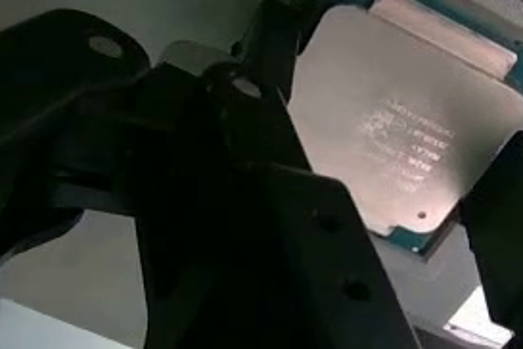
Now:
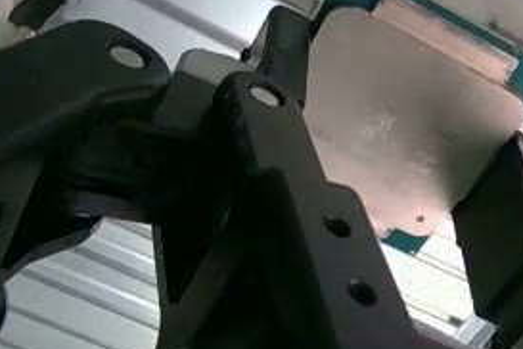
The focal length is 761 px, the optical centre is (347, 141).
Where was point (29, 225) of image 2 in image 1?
on the gripper
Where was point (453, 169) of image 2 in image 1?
moved
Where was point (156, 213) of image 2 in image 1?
on the gripper
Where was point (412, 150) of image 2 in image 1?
moved
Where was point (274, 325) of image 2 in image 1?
on the gripper
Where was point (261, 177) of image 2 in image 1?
on the gripper
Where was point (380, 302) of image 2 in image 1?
on the gripper
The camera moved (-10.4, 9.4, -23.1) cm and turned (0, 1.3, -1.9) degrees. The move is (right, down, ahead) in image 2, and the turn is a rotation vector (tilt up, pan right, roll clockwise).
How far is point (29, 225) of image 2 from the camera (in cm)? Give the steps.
Same point in image 1: it moves with the camera, so can't triangulate
Depth by eye ≈ 9.8 cm
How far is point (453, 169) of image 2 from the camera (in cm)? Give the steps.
Same point in image 1: it moved, so can't triangulate
Depth by eye ≈ 14.9 cm
